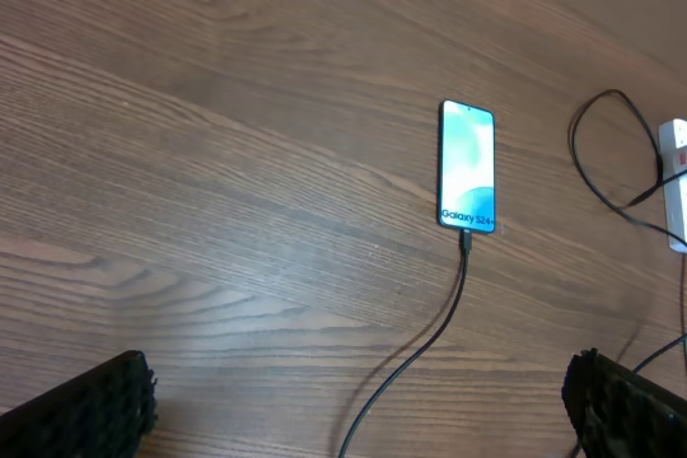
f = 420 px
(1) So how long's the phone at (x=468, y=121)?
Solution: Around 15.4 centimetres.
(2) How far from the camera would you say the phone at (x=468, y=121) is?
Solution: Around 50.0 centimetres.
